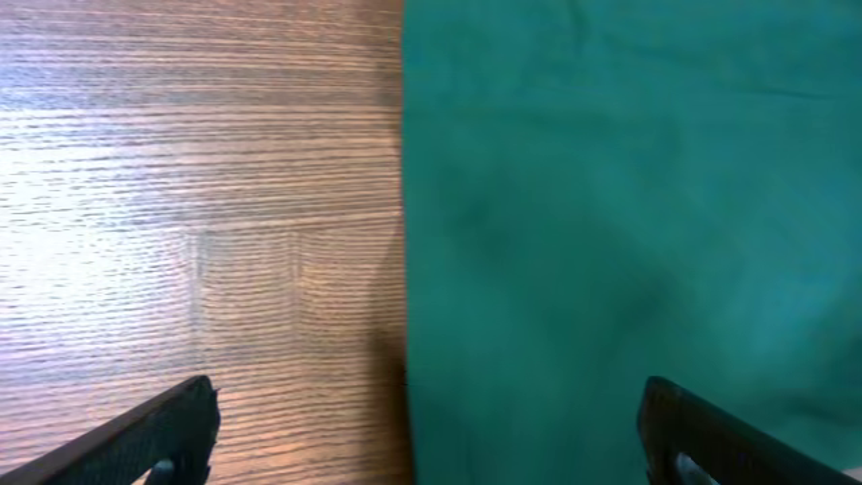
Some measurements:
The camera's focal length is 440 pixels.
To center the gripper on the green fabric @ x=633, y=128, go left or right?
(a) left (b) right
-> b
how far ahead along the gripper direction is the green fabric @ x=633, y=128
(a) 81 millimeters (b) 140 millimeters
-> b
